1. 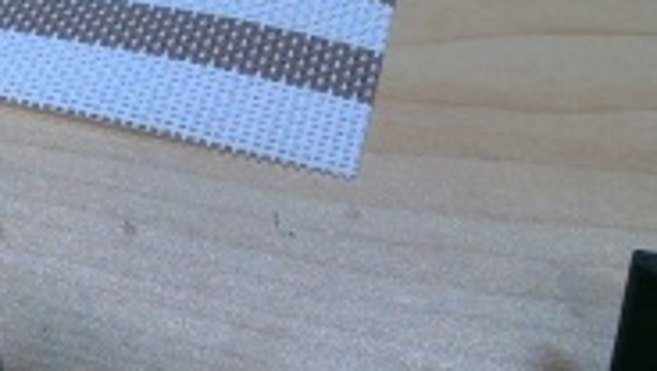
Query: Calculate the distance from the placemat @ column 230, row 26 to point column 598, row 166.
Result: about 6 cm
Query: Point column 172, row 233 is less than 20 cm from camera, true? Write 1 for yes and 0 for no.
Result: 1
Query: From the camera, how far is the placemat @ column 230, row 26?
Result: about 14 cm
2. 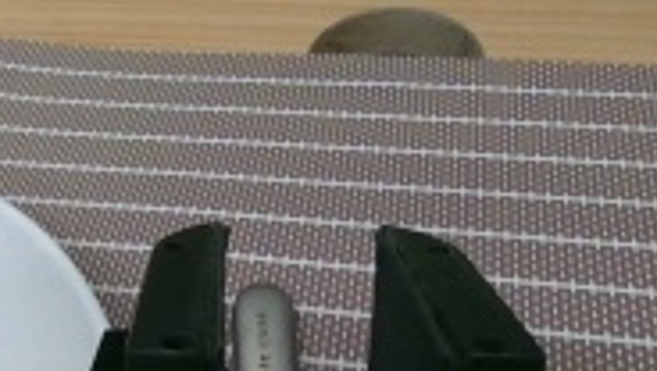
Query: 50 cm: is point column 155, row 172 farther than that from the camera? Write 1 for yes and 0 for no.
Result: 0
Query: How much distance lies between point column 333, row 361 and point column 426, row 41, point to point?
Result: about 11 cm
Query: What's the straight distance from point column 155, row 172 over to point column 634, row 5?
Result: about 15 cm
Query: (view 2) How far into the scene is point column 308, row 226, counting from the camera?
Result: about 19 cm
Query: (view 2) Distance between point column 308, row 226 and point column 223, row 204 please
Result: about 2 cm
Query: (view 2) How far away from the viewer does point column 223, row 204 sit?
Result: about 19 cm
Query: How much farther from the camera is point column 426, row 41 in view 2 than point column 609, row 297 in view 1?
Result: 12 cm
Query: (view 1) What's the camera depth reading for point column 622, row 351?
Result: about 9 cm
